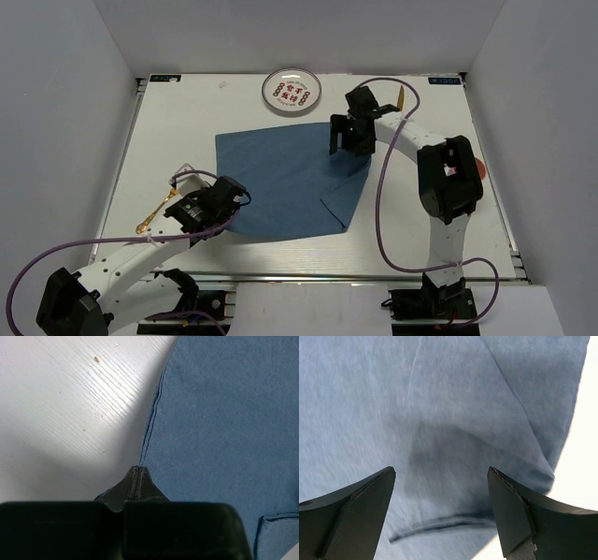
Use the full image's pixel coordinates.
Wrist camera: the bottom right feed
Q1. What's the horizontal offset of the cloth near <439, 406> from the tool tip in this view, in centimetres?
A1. 0.2 left

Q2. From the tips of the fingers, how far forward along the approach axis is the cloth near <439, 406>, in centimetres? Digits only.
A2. 4.7

